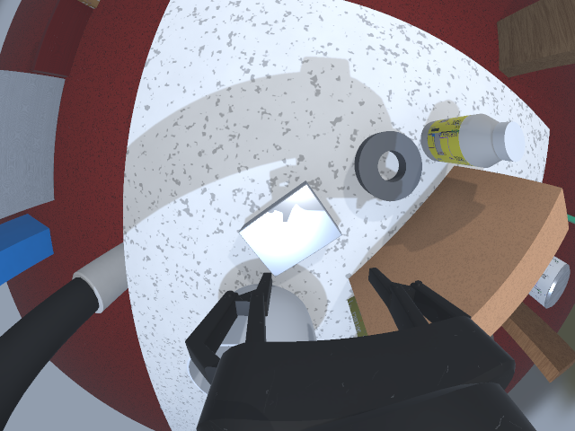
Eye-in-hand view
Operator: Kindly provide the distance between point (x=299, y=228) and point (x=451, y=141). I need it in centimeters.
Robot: 16.7
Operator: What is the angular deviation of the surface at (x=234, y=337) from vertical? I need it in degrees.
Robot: 0
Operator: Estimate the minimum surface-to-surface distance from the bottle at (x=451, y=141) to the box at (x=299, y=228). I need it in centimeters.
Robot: 13.1
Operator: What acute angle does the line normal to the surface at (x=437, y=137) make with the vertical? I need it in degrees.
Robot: 90
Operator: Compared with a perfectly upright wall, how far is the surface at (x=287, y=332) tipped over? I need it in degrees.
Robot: 1
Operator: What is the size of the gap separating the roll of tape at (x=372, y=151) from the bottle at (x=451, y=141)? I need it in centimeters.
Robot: 1.5
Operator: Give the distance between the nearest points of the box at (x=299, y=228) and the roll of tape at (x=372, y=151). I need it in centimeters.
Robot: 4.5
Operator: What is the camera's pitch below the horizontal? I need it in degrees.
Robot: 74
